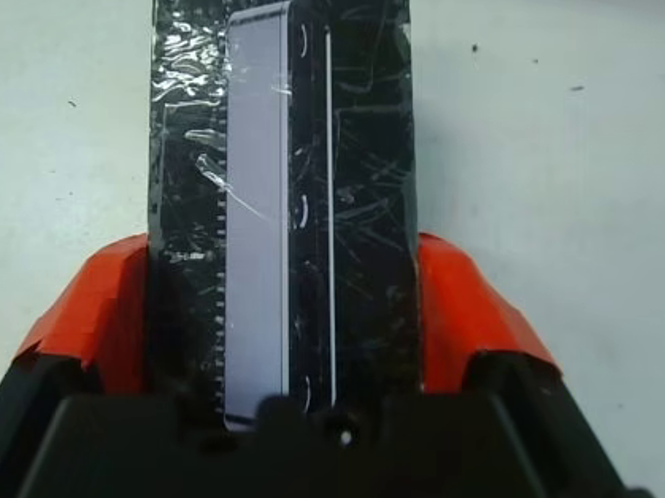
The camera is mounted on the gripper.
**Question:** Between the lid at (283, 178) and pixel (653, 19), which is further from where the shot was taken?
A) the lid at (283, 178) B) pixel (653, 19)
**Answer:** B)

